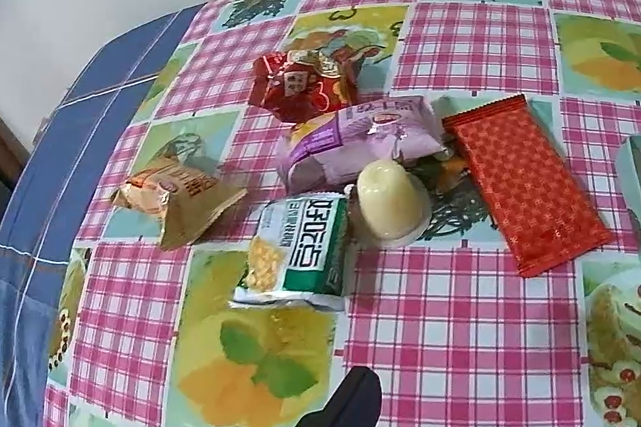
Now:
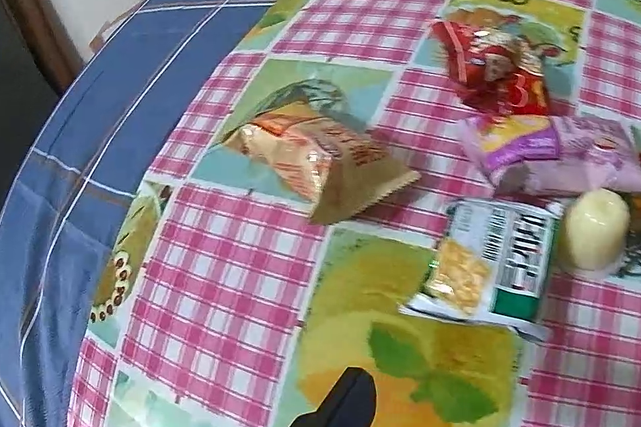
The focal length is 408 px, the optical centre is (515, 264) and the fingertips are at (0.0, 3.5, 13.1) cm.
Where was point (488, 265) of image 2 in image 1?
[283, 251]
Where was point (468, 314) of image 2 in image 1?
[268, 296]
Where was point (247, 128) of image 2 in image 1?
[124, 187]
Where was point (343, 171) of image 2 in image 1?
[181, 203]
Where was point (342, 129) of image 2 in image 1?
[184, 169]
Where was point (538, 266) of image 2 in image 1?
[323, 243]
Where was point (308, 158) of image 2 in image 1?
[160, 200]
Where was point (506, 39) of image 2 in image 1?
[302, 56]
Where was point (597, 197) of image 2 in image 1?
[372, 168]
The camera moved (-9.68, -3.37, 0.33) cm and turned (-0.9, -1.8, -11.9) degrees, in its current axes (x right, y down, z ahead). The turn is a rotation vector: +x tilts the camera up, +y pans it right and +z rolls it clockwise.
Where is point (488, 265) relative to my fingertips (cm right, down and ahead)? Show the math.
In image 1: (283, 251)
Lens distortion: too large to triangulate
Estimated depth ≈ 18.5 cm
Right of the camera = (x - centre x) · depth / focal length = (488 - 515) · 18.5 / 408 = -1.2 cm
Down from the camera = (y - centre y) · depth / focal length = (265 - 264) · 18.5 / 408 = 0.0 cm
Offset = (right, down, depth) - fingertips = (-1.2, 0.0, 18.5) - (0.0, 3.5, 13.1) = (-1.2, -3.5, 5.4) cm
Between the fingers? no
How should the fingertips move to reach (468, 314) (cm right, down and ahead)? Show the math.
In image 1: (268, 296)
Lens distortion: too large to triangulate
Estimated depth ≈ 17.5 cm
Right of the camera = (x - centre x) · depth / focal length = (468 - 515) · 17.5 / 408 = -2.0 cm
Down from the camera = (y - centre y) · depth / focal length = (314 - 264) · 17.5 / 408 = 2.1 cm
Offset = (right, down, depth) - fingertips = (-2.0, 2.1, 17.5) - (0.0, 3.5, 13.1) = (-2.0, -1.4, 4.4) cm
Between the fingers? no
